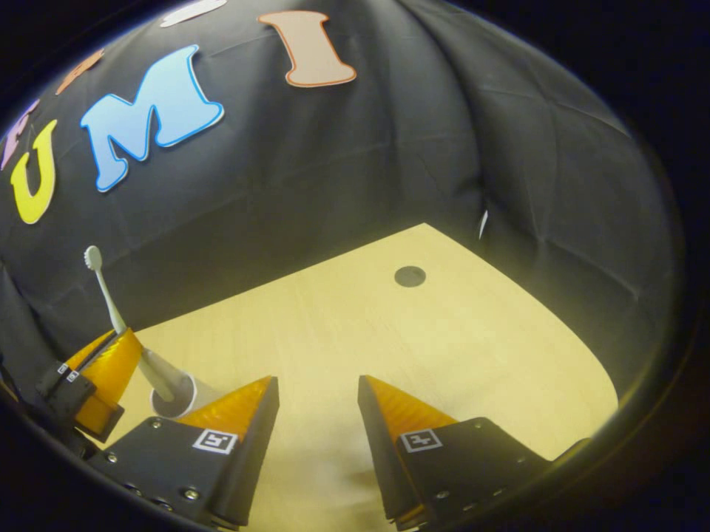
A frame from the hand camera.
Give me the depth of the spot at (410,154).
50.3 cm.
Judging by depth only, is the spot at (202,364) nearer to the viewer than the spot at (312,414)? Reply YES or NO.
NO.
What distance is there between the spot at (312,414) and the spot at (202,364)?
20.5 cm.
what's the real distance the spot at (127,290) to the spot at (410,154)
79.5 cm.
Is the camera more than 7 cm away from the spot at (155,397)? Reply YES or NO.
YES.
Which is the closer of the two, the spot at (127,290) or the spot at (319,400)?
The spot at (319,400).
